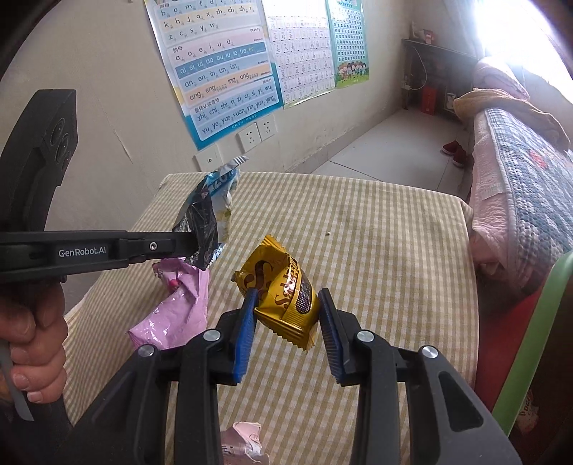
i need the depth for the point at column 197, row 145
24.0 in
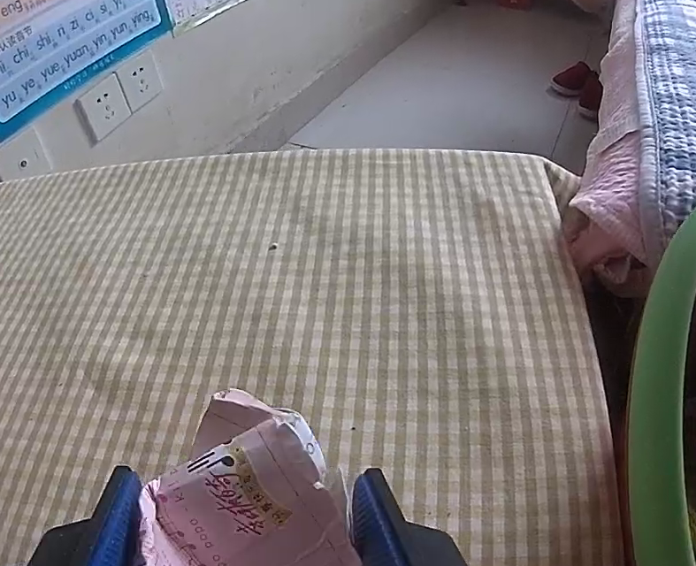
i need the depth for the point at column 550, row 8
79.7 in
